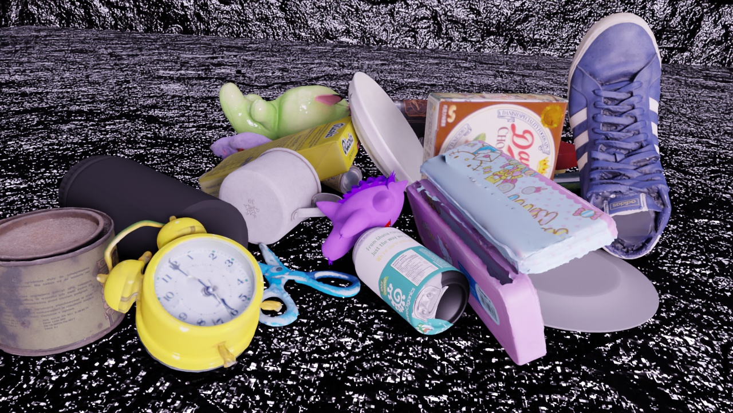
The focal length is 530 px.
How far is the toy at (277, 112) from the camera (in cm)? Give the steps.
Edges: (222, 110), (349, 113)
Actual size ≈ 19.8 cm
Size in the image = sqrt((349 - 222)^2 + (113 - 110)^2) = 127 px
Distance from the camera = focal length * actual size / size in the image = 530 * 19.8 / 127 = 82.6 cm
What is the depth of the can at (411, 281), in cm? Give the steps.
Edges: (361, 234), (457, 319)
Actual size ≈ 10.4 cm
Size in the image = sqrt((457 - 361)^2 + (319 - 234)^2) = 128 px
Distance from the camera = focal length * actual size / size in the image = 530 * 10.4 / 128 = 43.1 cm
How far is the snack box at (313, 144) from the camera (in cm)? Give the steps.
Edges: (201, 189), (358, 142)
Actual size ≈ 19.6 cm
Size in the image = sqrt((358 - 201)^2 + (189 - 142)^2) = 164 px
Distance from the camera = focal length * actual size / size in the image = 530 * 19.6 / 164 = 63.3 cm
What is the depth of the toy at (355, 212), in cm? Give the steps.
Edges: (321, 245), (403, 192)
Actual size ≈ 9.1 cm
Size in the image = sqrt((403 - 321)^2 + (245 - 192)^2) = 98 px
Distance from the camera = focal length * actual size / size in the image = 530 * 9.1 / 98 = 49.2 cm
